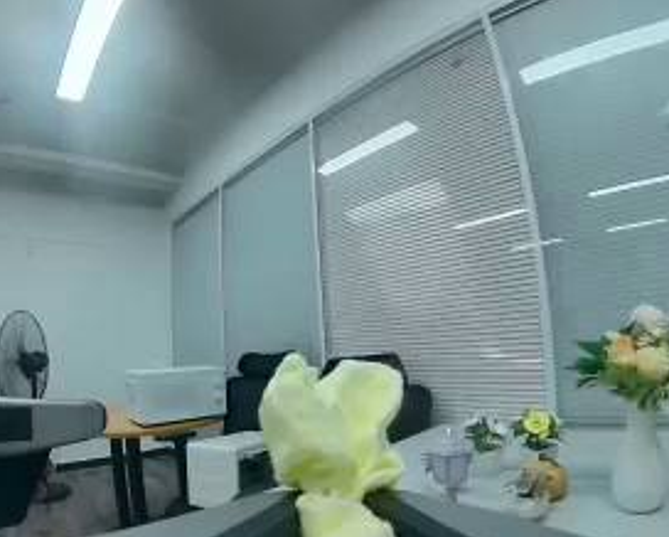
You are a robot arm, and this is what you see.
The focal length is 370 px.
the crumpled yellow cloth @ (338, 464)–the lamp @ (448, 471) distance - 52 cm
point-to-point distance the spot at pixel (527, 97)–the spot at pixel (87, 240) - 355 cm
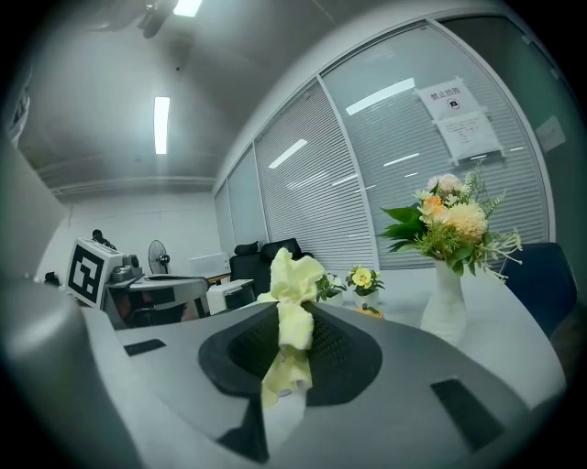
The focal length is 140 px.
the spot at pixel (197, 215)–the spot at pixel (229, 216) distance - 118 cm
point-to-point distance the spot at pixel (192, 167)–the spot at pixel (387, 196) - 361 cm
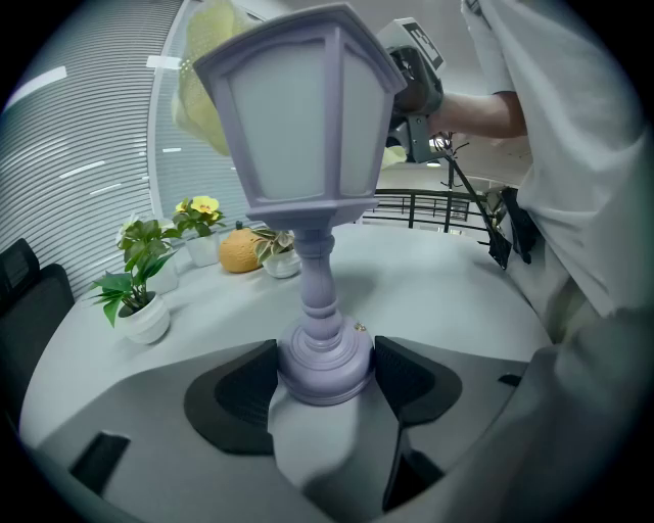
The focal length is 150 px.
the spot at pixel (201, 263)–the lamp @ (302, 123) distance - 38 cm
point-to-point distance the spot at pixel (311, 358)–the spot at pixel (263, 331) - 7 cm
